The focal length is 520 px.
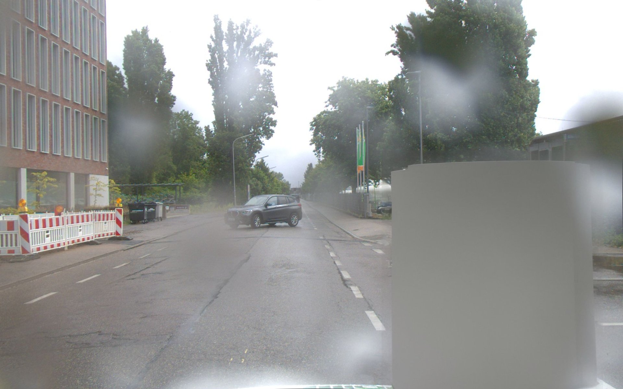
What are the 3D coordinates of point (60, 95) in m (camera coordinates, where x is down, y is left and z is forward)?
(-5.55, 15.54, 31.79)

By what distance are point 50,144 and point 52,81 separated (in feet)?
11.7

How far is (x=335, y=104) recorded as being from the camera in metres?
48.8

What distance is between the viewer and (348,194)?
47085mm

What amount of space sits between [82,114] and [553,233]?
29.5 m

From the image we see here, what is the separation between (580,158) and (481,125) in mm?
4631

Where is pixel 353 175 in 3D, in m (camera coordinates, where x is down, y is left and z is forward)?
(-1.35, -3.33, 47.26)

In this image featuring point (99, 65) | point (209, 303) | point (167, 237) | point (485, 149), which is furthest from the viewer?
point (99, 65)

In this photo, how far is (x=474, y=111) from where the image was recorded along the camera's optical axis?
22491 mm

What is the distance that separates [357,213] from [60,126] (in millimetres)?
20201

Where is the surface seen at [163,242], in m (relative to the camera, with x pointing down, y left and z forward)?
(1.63, 5.12, 17.55)

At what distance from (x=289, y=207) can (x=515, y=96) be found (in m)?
11.9

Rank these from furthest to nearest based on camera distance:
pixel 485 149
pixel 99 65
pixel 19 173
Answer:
pixel 99 65 → pixel 19 173 → pixel 485 149

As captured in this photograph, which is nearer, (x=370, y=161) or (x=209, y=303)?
(x=209, y=303)

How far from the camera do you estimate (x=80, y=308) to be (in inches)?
269

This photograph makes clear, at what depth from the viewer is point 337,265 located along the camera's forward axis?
1126cm

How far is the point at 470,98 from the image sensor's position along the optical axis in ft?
73.9

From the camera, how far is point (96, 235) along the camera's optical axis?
18.5m

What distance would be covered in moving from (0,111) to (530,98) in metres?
25.3

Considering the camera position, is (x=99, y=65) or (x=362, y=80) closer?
(x=99, y=65)

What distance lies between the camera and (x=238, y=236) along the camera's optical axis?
1701 cm

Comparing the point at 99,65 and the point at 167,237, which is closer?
the point at 167,237

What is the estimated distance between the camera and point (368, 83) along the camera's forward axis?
4834 cm
